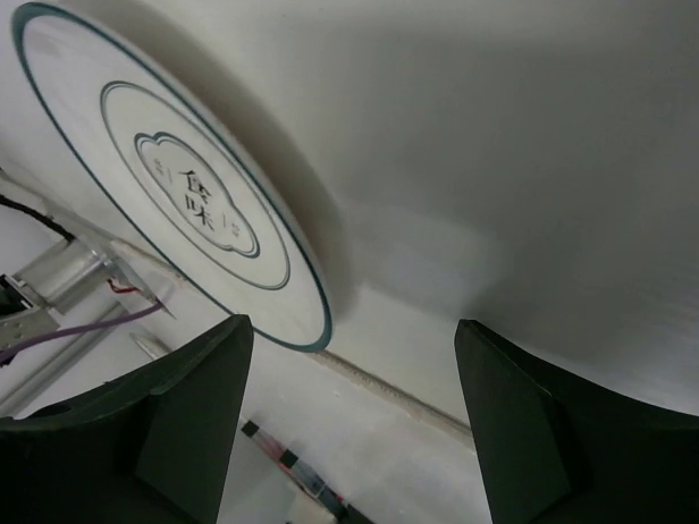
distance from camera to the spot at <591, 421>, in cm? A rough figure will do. 7
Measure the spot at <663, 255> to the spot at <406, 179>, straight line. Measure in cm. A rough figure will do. 6
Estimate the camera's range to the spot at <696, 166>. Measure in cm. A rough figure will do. 7
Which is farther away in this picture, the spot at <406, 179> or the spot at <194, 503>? spot at <406, 179>
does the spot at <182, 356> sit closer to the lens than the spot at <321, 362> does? yes
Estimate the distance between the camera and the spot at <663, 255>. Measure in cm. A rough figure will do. 9
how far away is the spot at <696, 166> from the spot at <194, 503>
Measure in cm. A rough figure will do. 12
